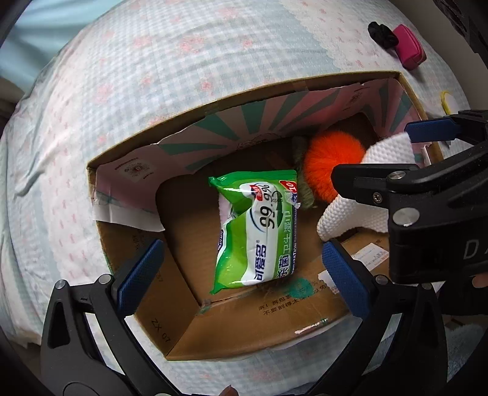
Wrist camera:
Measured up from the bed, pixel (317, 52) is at 0.0 centimeters.
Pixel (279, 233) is 8.9 centimeters above the bed.
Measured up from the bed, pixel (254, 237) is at 9.1 centimeters.
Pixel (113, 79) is 0.0 centimeters above the bed.
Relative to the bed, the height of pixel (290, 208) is 8.3 centimeters.
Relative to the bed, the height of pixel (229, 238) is 7.8 centimeters.
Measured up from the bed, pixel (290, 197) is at 8.2 centimeters.
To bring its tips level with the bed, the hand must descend 7.7 centimeters.
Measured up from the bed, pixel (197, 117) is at 9.4 centimeters.
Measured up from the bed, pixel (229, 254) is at 7.8 centimeters.
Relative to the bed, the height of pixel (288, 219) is 8.5 centimeters.
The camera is 21.0 centimeters above the bed.
